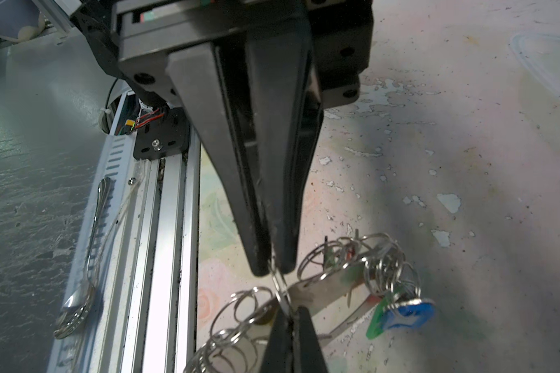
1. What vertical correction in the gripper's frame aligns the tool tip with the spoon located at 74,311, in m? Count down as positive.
0.14
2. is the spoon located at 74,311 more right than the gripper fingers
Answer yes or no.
no
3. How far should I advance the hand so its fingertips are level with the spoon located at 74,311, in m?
0.11
